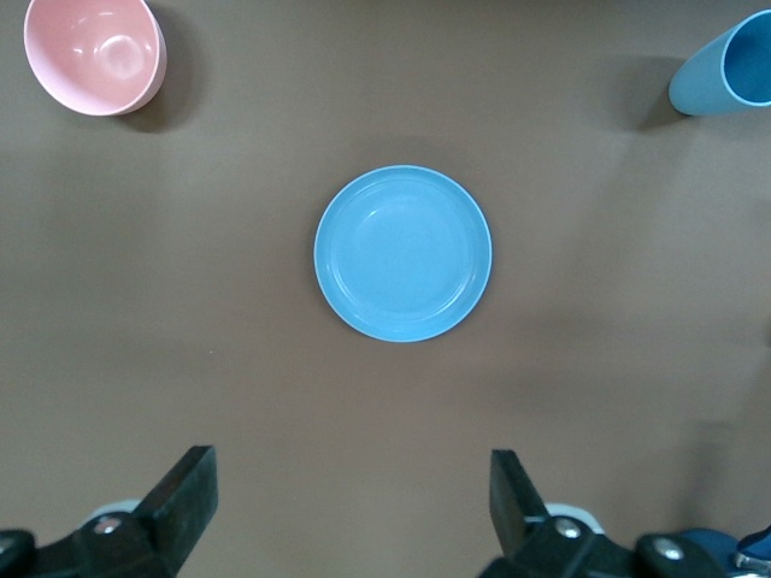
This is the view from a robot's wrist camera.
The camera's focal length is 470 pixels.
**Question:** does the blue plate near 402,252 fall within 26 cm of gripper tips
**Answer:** nope

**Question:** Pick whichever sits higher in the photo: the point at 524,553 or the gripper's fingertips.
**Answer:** the gripper's fingertips

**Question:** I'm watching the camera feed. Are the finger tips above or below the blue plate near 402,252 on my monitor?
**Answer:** below

